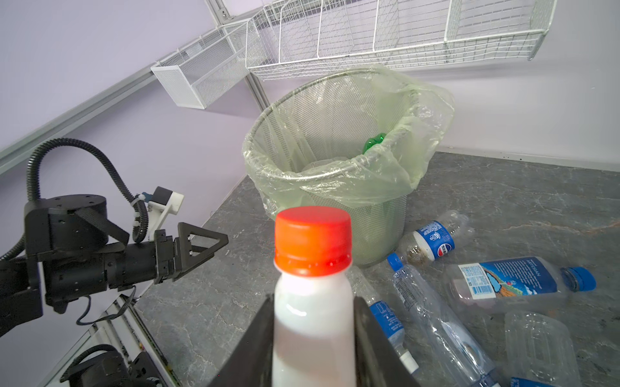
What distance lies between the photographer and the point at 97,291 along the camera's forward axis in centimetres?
29.5

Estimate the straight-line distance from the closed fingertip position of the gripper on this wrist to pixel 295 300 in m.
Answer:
0.024

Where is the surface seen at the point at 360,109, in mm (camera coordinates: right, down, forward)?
(94, -142, 434)

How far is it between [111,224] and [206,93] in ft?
1.213

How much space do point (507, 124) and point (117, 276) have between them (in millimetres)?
779

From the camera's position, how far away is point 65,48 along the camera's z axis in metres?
0.458

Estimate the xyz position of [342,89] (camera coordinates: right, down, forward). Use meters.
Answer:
(0.057, -0.176, 0.425)

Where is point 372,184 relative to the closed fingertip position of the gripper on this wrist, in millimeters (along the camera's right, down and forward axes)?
(68, -52, 153)

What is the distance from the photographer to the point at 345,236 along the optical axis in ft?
0.254

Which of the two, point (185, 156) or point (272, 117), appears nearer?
point (272, 117)

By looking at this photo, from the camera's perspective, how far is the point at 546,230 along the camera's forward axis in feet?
1.283

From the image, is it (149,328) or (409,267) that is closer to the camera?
(409,267)

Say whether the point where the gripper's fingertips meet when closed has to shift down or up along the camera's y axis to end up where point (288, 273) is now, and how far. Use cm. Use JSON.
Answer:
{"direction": "up", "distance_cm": 2.1}

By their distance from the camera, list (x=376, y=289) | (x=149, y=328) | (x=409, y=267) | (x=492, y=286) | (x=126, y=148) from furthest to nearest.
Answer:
(x=126, y=148), (x=149, y=328), (x=376, y=289), (x=409, y=267), (x=492, y=286)

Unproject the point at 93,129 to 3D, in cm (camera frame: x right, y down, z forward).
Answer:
(-51.8, -12.4, 50.9)

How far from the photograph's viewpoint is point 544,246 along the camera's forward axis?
37.7cm

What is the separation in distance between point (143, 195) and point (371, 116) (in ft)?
1.376

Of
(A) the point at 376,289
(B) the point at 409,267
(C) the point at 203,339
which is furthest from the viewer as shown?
(C) the point at 203,339

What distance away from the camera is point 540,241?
15.11 inches

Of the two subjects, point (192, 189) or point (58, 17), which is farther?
point (192, 189)

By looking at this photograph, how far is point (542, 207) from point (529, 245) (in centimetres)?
8.9

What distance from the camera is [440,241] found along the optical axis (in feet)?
1.265

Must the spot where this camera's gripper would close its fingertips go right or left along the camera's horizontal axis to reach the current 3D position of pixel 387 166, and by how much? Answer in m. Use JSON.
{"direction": "right", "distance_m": 0.083}

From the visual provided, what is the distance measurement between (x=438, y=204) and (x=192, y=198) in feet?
2.340

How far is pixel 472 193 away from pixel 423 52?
0.310m

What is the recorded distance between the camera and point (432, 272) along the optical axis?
0.406 m

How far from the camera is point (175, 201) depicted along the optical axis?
0.388m
